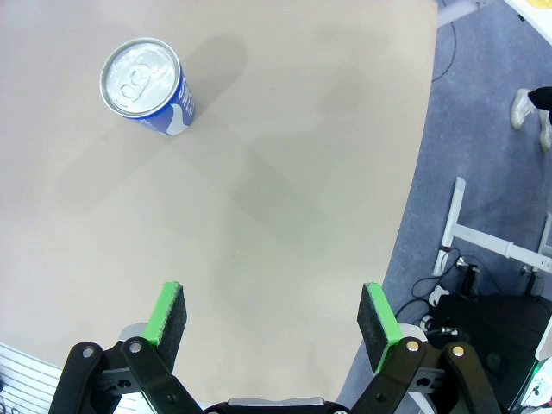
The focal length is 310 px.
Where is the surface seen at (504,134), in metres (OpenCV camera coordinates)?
(1.342, -0.467, 1.439)

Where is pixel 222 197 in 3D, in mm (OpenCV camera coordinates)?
(-59, -18, 323)

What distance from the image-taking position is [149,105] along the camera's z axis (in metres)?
0.18

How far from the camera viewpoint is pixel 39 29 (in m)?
0.25

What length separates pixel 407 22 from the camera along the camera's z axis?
0.33 m

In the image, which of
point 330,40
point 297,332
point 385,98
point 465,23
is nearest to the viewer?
point 330,40

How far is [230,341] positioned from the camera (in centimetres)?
35.2

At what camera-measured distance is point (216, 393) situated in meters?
0.36

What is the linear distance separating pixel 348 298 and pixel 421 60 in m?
0.33

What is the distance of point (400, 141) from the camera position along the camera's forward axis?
353 millimetres

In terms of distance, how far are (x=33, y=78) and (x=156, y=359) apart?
1.216 feet

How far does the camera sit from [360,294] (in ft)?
1.23

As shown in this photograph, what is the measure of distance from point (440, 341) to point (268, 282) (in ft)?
4.40

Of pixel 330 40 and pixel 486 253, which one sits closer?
pixel 330 40

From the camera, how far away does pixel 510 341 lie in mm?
923

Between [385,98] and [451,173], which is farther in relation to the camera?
[451,173]

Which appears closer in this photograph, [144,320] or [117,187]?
[117,187]

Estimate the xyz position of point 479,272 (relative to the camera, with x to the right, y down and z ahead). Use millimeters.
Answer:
(1122, 328, 1451)

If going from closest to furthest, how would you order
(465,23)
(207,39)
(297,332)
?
(207,39) < (297,332) < (465,23)

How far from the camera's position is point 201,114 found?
0.30m

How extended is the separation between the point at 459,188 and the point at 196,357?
1.50m

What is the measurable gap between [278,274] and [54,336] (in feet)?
1.01

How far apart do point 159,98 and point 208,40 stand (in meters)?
0.16
